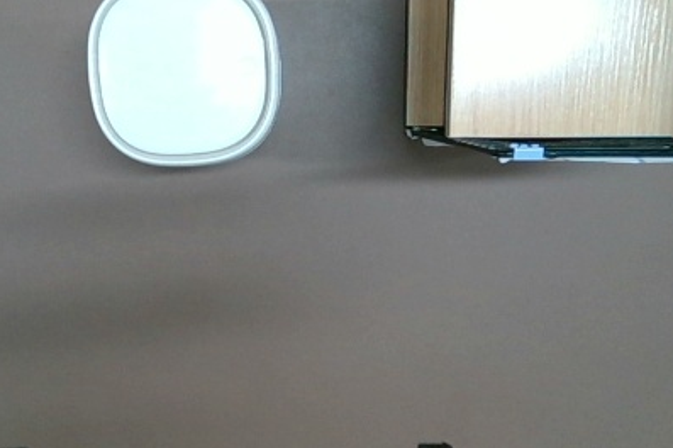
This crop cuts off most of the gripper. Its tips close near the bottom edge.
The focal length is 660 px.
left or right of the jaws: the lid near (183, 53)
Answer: Left.
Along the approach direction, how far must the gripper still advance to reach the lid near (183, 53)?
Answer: Approx. 31.0 centimetres.
